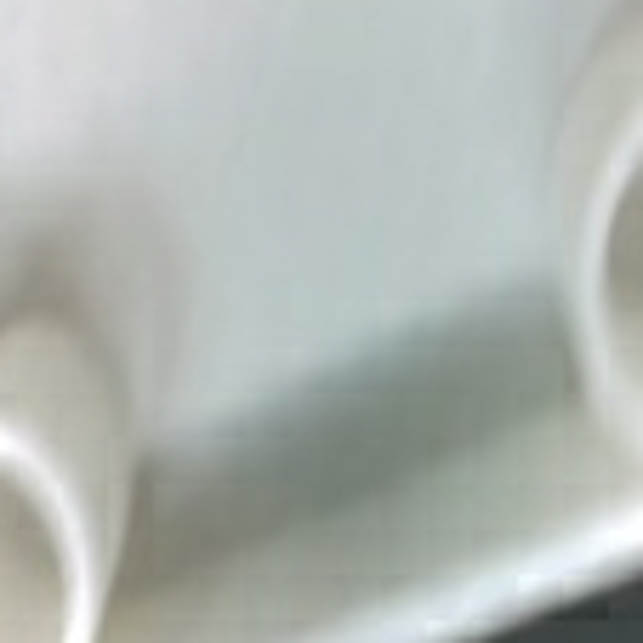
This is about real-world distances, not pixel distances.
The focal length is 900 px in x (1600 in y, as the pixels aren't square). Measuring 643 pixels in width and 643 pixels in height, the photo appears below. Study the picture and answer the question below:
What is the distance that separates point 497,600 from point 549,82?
0.06m

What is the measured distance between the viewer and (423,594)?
147 mm

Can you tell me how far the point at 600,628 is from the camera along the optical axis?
0.18 metres

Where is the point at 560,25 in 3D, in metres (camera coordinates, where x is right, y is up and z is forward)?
(0.044, 0.030, 0.161)

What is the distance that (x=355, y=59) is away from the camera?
163mm

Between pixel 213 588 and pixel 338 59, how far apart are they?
0.198ft

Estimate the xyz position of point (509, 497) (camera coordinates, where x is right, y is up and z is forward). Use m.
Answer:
(0.034, -0.018, 0.159)

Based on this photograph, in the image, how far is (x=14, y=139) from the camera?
0.544ft

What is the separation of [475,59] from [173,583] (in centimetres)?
8.0

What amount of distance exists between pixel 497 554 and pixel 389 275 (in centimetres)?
3.9

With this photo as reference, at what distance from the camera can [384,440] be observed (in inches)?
6.86

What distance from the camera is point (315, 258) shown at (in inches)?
6.65

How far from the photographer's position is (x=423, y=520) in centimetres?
16.3

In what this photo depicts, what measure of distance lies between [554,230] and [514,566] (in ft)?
0.13

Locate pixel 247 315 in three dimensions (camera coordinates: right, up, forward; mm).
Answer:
(-14, 1, 171)

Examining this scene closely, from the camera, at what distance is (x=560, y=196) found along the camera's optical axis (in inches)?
6.39

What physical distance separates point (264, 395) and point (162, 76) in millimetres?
38

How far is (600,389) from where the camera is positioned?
0.498 ft
